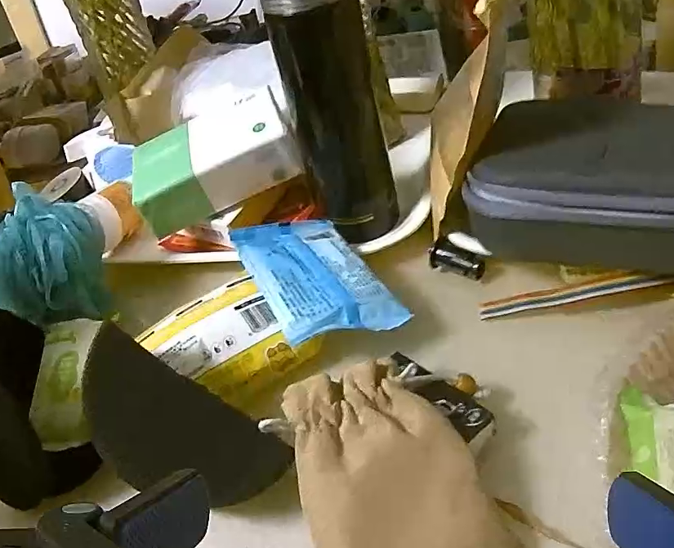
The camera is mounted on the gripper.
Query: Can you tell if the point at column 131, row 316 is closer to the camera than the point at column 480, row 318?
Result: no
Query: How far away does the point at column 334, row 190 sit from the point where this was shot?
Result: around 452 mm
Query: Tell me how far it is between the point at column 200, row 316 and the point at column 334, row 190.
Result: around 138 mm
Query: In this picture, how far from the camera is the point at column 616, row 111?
Result: around 399 mm
Query: distance from camera to the point at column 573, row 142?
Result: around 373 mm
